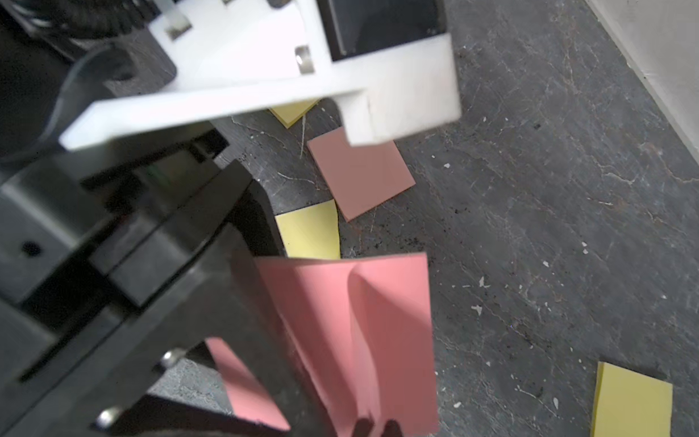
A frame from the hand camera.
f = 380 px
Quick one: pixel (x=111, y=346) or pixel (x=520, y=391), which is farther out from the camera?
pixel (x=520, y=391)
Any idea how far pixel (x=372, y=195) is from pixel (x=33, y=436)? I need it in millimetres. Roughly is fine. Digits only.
283
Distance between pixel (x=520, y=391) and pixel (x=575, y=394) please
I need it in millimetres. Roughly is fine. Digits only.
62
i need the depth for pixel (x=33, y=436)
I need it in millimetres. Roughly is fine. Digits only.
84
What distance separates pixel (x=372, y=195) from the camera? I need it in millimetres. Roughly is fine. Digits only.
346
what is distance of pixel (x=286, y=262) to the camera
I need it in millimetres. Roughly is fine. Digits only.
115
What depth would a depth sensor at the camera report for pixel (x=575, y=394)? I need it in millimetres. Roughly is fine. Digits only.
351
